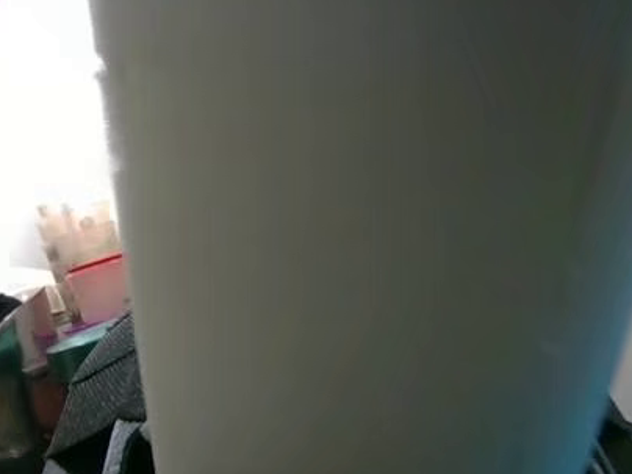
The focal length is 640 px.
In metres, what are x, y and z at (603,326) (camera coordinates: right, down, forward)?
(0.023, 0.007, 0.055)

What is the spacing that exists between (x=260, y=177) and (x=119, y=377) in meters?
0.044

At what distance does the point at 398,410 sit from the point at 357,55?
0.029 m

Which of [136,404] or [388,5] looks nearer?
[388,5]

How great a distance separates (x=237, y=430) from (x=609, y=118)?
0.039 m

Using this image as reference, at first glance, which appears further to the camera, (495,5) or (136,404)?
(136,404)

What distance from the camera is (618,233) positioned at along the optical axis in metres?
0.051

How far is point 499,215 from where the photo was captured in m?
0.046

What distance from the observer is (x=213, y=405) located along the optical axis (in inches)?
2.20

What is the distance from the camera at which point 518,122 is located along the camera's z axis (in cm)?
4.3

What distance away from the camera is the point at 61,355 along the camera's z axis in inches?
34.54

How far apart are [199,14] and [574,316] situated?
0.037 meters

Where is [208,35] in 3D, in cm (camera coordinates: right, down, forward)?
(-0.7, -1.4, 4.2)

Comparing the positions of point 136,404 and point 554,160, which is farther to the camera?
point 136,404

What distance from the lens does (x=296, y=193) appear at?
0.046m

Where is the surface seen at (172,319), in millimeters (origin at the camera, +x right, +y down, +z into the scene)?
(-12, 7, 54)

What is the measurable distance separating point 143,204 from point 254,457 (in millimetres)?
24

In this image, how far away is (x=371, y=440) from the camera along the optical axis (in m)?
0.055

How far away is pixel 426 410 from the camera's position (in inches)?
2.13

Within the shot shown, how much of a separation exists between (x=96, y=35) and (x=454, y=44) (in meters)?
0.027

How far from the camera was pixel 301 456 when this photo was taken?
56 millimetres
